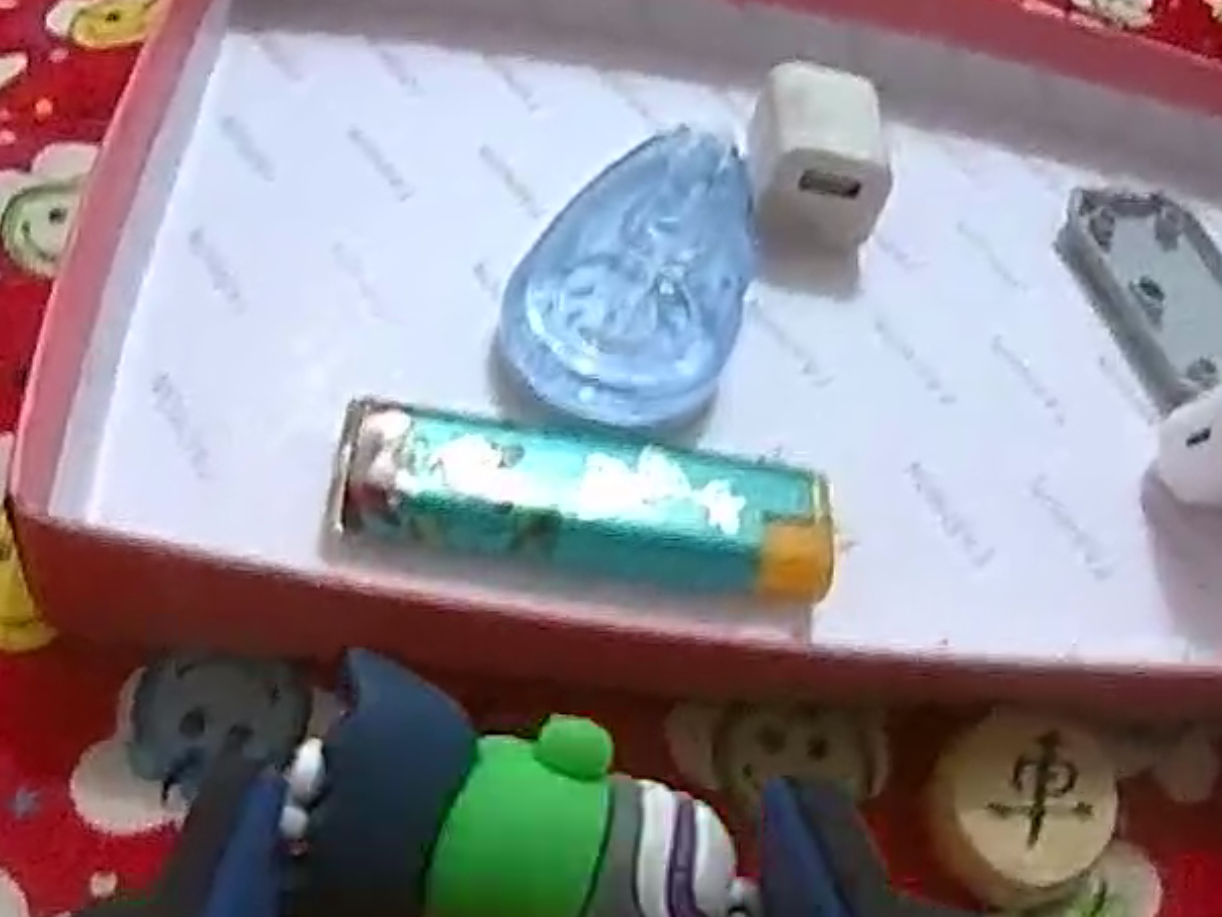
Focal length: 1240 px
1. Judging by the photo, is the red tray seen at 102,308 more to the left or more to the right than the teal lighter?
Left
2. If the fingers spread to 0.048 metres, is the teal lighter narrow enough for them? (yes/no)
Yes
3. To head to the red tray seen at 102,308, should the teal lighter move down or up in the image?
Up
